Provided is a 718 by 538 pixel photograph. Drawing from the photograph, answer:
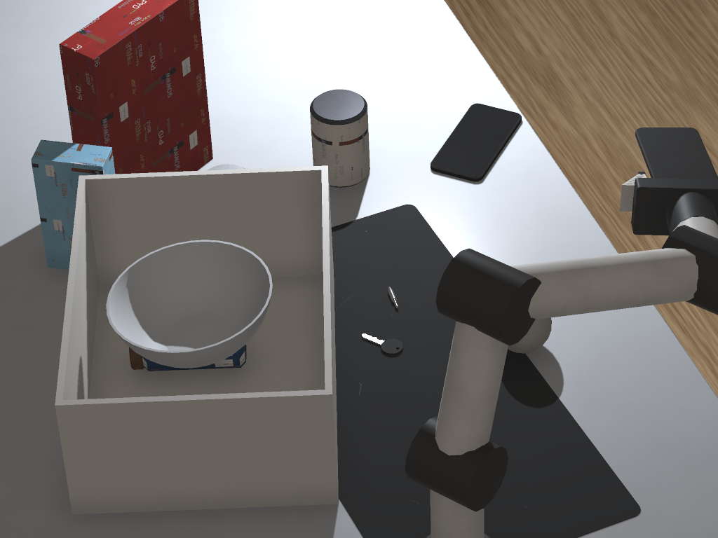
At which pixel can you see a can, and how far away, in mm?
[341, 136], 3154 mm

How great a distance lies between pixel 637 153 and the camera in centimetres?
443.5

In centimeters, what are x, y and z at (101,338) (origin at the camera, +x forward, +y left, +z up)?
(300.0, 31.3, -8.5)

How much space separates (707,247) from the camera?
2558 millimetres

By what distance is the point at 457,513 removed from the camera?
258.1 centimetres

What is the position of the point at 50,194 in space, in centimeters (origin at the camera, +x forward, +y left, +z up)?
(302.8, 37.7, 9.1)

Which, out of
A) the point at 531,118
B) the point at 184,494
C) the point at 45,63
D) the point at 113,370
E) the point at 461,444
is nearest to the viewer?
the point at 461,444

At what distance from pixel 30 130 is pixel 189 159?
9.80 inches

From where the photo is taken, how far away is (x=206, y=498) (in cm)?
276.9

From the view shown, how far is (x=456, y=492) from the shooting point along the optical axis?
253.8 centimetres

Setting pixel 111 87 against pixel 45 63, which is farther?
pixel 45 63

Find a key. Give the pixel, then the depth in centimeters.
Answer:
[386, 345], 297.3 centimeters

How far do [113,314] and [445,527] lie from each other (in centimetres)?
50.6

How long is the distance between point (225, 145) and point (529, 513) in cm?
78.0

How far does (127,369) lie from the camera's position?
2.96 m

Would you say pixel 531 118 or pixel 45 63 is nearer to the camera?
pixel 45 63

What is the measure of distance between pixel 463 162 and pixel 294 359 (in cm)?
42.5

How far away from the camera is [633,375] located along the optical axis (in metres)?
2.92

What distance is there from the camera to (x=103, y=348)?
298.6cm
